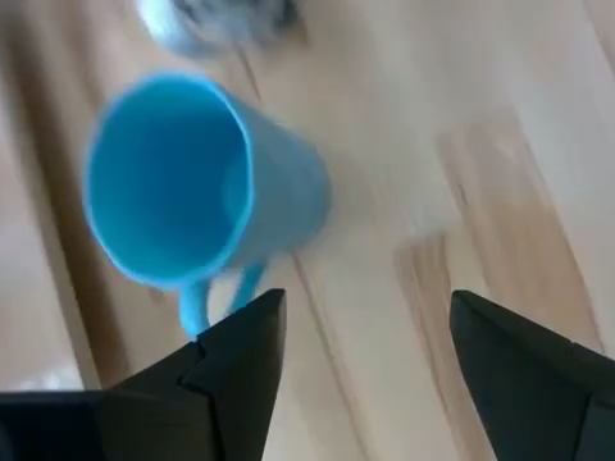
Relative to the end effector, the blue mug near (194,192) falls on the left.
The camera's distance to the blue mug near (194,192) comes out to 0.233 m.
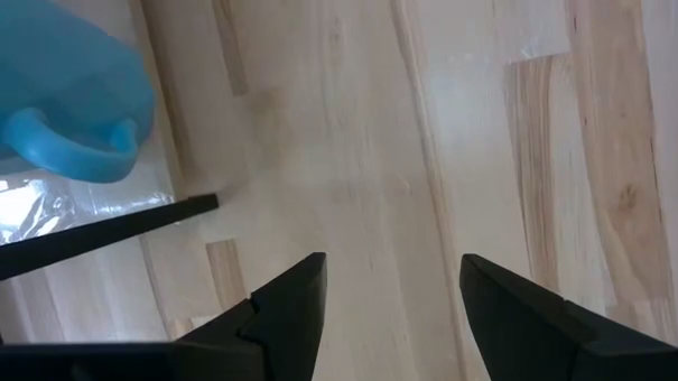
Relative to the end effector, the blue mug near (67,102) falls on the left.
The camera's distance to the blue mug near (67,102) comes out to 0.146 m.
